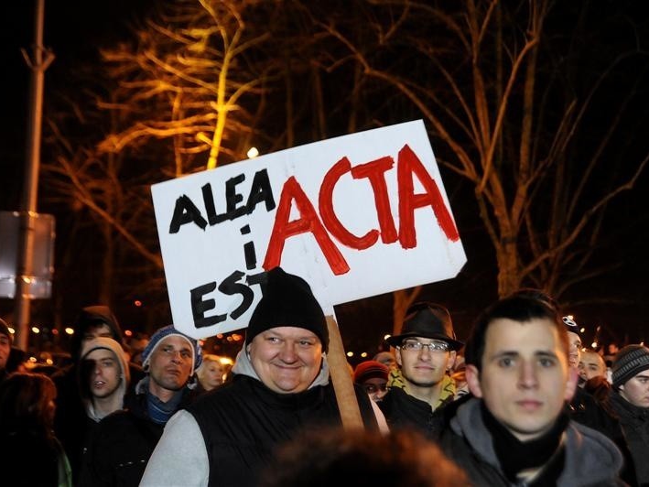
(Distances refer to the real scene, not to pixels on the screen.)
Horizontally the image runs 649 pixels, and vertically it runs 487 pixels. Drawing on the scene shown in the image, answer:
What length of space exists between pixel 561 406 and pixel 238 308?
5.83ft

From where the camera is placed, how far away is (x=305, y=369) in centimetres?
369

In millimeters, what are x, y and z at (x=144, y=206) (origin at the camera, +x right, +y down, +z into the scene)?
(-4537, -933, 23130)

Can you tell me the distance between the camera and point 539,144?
80.1 feet

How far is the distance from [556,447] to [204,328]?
6.23 feet

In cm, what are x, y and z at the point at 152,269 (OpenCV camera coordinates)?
(-510, 77, 2724)

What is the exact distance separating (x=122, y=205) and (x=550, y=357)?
20.4 meters

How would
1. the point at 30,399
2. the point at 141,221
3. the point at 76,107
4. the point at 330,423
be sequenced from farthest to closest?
the point at 141,221 → the point at 76,107 → the point at 30,399 → the point at 330,423

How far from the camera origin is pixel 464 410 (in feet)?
9.62

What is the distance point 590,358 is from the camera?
29.4 feet

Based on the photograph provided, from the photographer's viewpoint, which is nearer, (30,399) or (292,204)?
(292,204)

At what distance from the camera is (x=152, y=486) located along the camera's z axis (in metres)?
3.28

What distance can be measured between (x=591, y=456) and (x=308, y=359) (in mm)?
1290

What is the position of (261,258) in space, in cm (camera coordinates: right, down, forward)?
(-29, 7, 422)

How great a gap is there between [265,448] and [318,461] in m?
2.10

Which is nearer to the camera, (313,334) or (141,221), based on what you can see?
(313,334)

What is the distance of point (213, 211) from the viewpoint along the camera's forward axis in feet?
14.1

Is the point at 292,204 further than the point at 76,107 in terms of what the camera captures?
No

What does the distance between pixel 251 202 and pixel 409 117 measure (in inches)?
757

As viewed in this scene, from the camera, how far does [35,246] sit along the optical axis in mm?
12025

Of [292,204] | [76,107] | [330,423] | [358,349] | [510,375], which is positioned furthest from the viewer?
[358,349]

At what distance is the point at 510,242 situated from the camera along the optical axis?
1666cm

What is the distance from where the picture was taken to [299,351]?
12.2 ft
